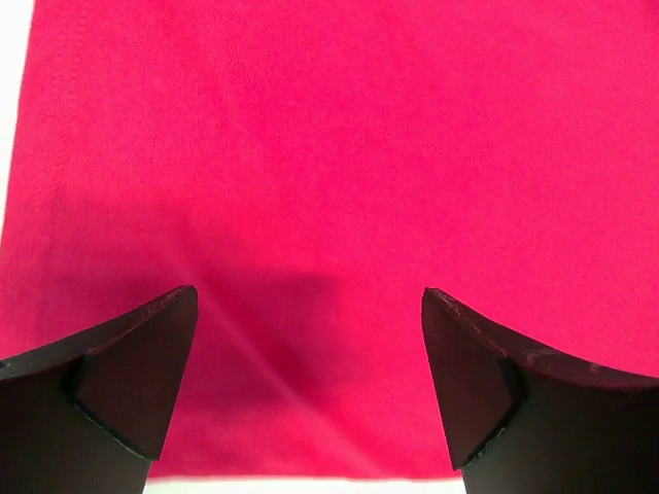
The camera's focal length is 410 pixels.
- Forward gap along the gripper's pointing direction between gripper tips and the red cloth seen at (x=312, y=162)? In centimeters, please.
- Roughly 8.8 centimeters.
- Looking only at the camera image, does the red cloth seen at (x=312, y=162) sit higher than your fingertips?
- Yes.
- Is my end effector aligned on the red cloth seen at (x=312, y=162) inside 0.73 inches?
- Yes
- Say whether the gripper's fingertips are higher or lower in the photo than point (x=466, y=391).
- Higher.
